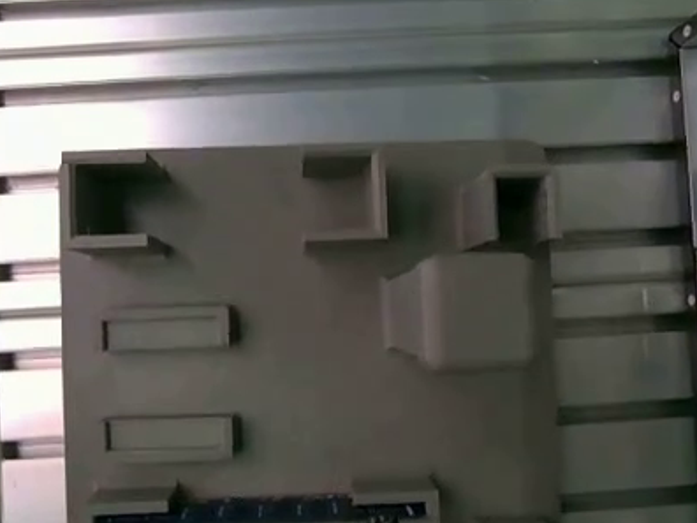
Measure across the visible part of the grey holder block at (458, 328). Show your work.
True size: about 2.8 cm
Endpoints: (455, 253), (460, 370)
Apparent size = sqrt((460 - 455)^2 + (370 - 253)^2) = 117 px
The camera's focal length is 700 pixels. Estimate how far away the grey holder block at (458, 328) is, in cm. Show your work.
Distance from the camera = focal length * true size / apparent size = 700 * 2.8 / 117 = 16.8 cm
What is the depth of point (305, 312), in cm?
30.6
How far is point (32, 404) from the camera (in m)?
0.309
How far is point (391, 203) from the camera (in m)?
0.309
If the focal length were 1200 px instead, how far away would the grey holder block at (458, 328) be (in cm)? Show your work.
Distance from the camera = focal length * true size / apparent size = 1200 * 2.8 / 117 = 28.7 cm
